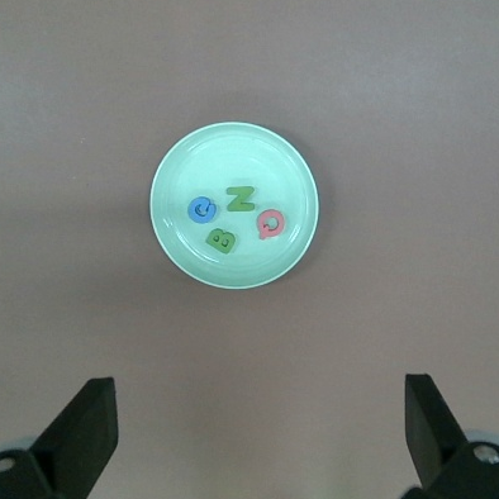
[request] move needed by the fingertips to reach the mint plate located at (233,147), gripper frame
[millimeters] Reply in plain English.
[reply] Go 56 millimeters to the left, 80 millimeters up and 435 millimeters forward.
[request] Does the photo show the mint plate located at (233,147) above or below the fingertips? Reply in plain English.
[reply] In the photo, the mint plate located at (233,147) is above the fingertips.
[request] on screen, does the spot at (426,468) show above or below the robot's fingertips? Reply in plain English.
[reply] The spot at (426,468) appears below the robot's fingertips in the image.
